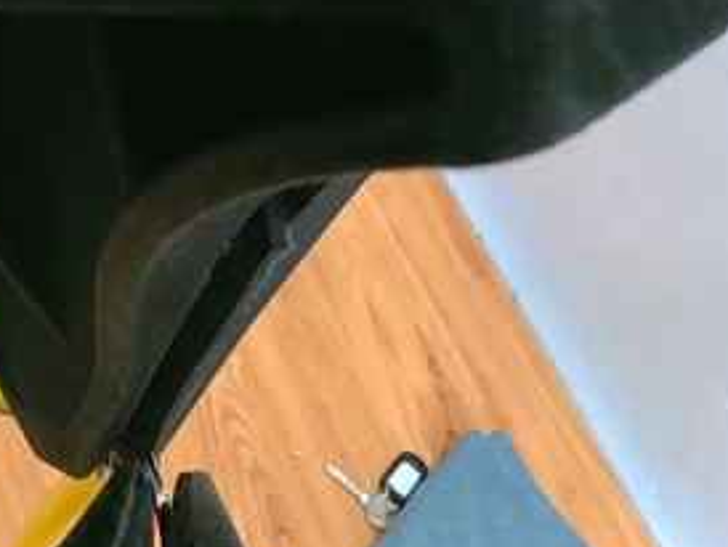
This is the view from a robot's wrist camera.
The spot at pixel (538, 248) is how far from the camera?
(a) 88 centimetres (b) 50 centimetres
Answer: (a)
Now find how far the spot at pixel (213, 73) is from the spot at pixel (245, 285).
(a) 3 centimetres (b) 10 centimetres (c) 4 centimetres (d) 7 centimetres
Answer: (c)
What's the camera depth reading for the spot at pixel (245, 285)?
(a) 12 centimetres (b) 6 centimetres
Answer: (a)
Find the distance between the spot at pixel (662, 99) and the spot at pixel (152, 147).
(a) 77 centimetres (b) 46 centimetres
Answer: (a)
